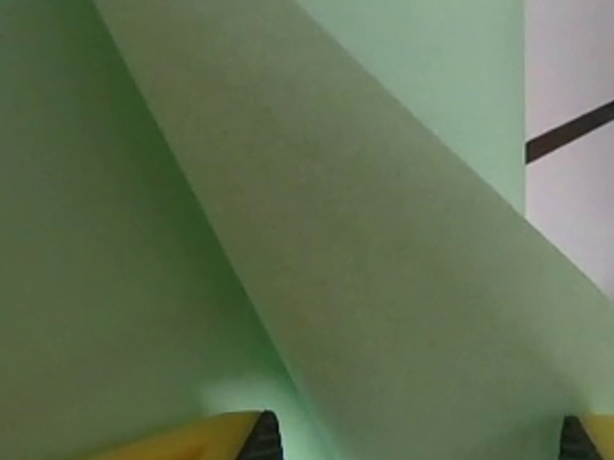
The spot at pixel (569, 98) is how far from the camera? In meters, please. About 0.146 meters
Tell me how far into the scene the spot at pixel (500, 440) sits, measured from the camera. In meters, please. About 0.108 meters
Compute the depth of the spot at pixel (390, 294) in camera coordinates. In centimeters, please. About 9.8 centimeters
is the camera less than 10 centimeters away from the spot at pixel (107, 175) Yes
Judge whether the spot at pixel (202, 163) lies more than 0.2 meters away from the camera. No
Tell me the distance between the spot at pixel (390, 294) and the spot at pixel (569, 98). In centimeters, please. About 6.9 centimeters
